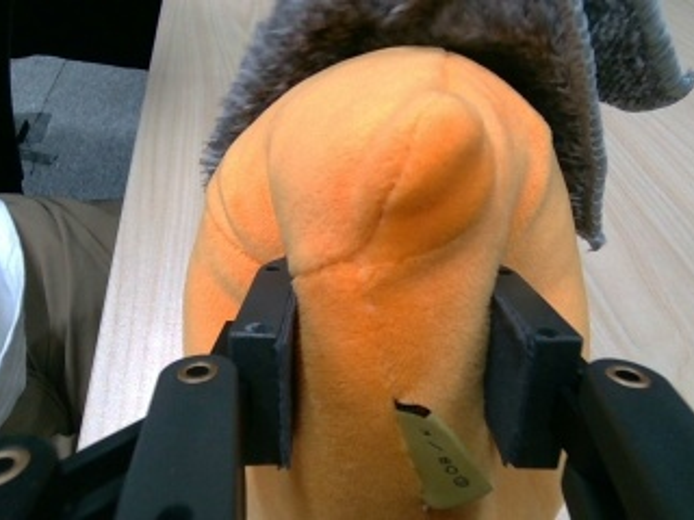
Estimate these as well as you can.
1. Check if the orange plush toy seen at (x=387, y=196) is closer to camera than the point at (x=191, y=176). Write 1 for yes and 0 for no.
1
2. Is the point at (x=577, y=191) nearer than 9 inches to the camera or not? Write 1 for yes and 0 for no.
1
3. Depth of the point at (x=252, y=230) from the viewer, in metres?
Estimated at 0.097 metres.
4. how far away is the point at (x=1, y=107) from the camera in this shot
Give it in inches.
Somewhere near 16.5 inches.
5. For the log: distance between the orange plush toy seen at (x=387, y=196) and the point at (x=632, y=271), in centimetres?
Best guess: 22.4 centimetres.
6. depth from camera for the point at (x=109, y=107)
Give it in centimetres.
141.0 centimetres.
